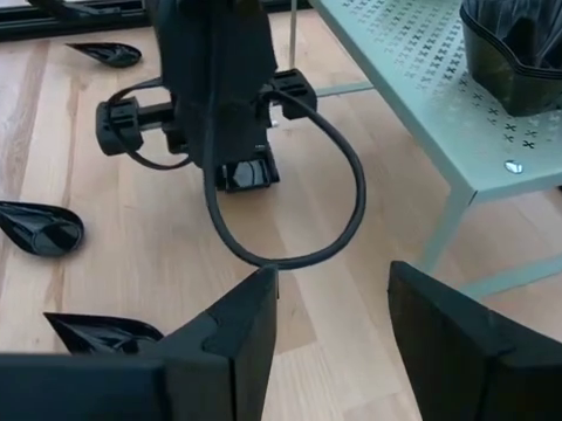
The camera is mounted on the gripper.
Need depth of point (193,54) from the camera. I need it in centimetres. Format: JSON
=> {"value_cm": 19.6}
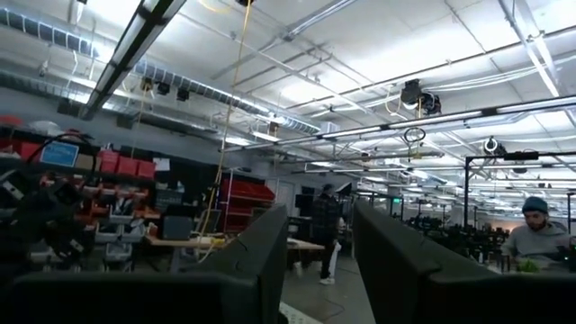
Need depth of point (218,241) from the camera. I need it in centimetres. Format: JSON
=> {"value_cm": 251.6}
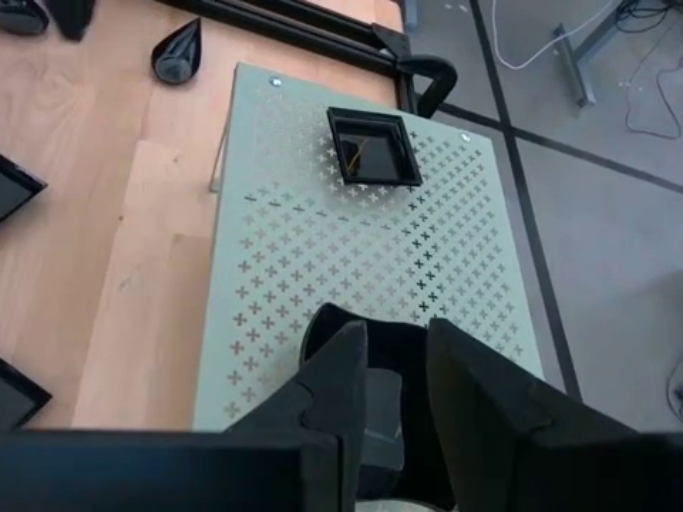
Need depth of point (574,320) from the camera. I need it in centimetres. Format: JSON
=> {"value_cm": 180.4}
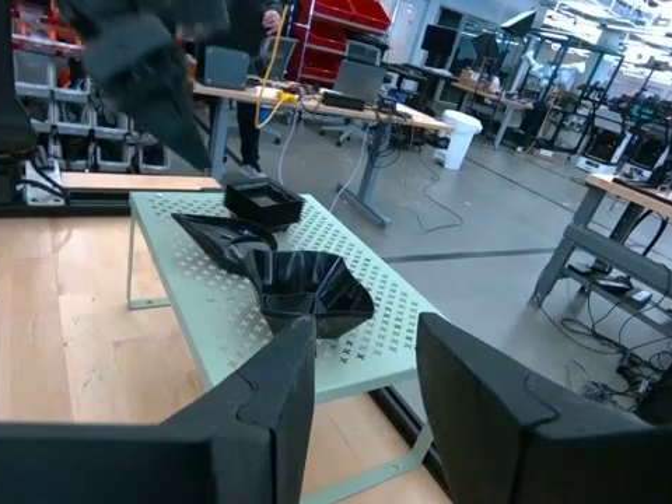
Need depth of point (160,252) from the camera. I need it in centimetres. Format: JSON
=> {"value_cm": 39.6}
